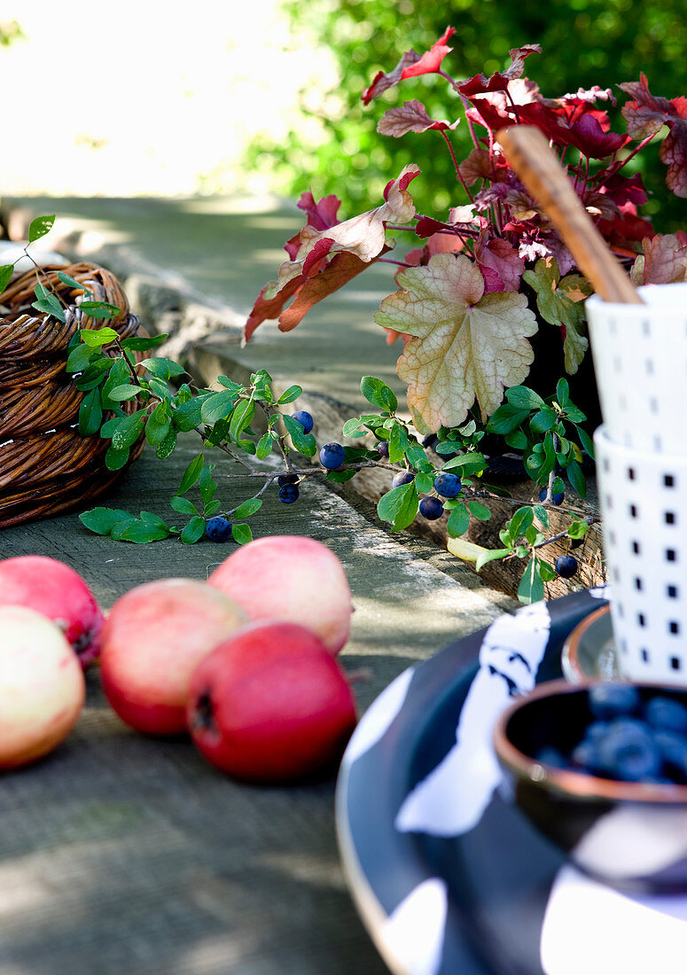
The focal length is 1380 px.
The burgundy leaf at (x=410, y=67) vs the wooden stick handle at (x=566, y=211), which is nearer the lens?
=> wooden stick handle
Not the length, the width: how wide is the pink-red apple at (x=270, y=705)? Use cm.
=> 6
